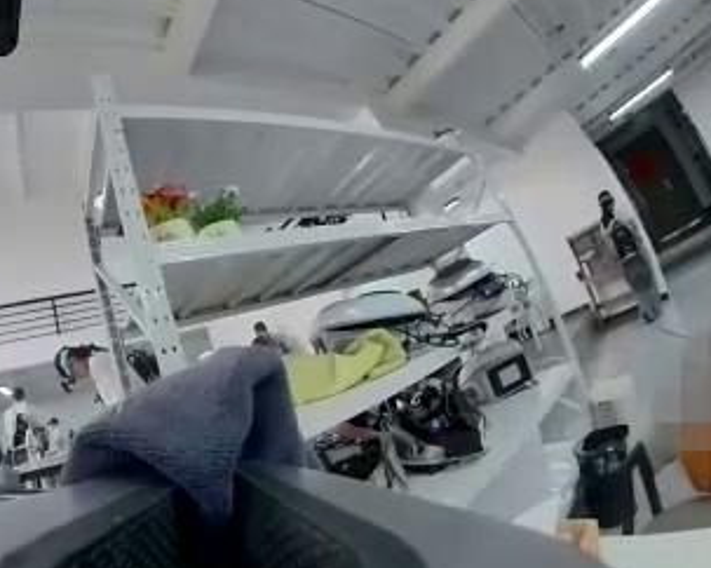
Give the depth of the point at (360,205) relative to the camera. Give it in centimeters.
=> It's about 215.4 cm away.
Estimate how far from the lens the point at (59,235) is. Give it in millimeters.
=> Approximately 5126 mm.
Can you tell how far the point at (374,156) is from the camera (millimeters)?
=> The point at (374,156) sits about 1606 mm away.
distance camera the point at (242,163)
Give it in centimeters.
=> The camera is 118.5 cm from the point at (242,163).
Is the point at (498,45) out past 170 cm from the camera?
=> Yes.
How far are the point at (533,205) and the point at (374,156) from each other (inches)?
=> Best guess: 174.3 in.
